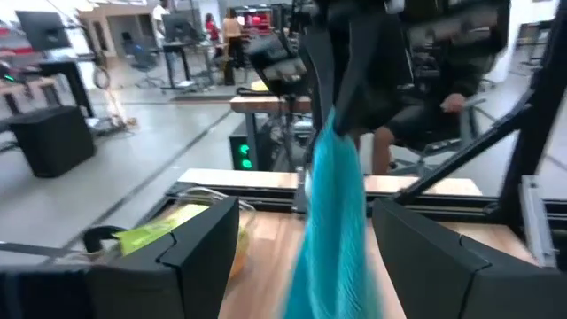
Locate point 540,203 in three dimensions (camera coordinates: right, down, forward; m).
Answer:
(0.445, 0.071, 0.494)

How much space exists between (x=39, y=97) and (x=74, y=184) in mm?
1298

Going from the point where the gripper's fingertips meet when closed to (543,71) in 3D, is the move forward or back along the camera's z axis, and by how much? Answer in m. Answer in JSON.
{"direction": "forward", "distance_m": 0.323}

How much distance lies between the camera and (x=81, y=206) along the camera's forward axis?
2.44 metres

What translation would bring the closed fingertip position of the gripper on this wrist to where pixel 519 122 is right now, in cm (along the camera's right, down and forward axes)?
(38.1, -8.5, 36.4)

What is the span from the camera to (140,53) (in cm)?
533.5

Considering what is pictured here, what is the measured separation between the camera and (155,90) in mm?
5799

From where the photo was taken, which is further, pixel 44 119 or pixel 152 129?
pixel 152 129

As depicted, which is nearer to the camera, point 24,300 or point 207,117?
point 24,300

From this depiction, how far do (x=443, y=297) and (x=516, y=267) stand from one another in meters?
0.02

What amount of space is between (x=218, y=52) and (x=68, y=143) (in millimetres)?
3395

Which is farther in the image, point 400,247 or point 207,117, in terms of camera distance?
point 207,117

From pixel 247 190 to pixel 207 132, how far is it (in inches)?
132.52

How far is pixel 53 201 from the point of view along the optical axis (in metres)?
2.52

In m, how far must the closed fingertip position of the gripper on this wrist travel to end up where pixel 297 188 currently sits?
0.58

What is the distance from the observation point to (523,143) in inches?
19.14

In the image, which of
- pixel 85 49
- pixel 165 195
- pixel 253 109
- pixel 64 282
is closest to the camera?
pixel 64 282

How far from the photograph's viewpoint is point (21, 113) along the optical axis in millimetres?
2963

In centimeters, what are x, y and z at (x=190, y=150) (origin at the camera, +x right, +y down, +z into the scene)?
(-112.7, -14.4, 339.2)

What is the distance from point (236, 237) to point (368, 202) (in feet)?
1.86

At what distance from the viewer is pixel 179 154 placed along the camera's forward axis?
10.826ft

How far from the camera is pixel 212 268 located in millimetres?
76

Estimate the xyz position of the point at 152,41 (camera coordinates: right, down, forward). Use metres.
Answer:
(-2.475, -2.262, 5.319)

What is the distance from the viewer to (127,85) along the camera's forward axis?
5418 mm

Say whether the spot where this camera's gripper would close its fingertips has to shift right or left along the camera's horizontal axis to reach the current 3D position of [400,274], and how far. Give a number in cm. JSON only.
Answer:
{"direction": "right", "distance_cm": 2.5}

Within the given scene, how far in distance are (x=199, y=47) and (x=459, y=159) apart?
5.92 m

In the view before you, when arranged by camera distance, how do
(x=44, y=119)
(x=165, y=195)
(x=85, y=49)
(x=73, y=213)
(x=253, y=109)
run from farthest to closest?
(x=85, y=49) → (x=44, y=119) → (x=73, y=213) → (x=253, y=109) → (x=165, y=195)
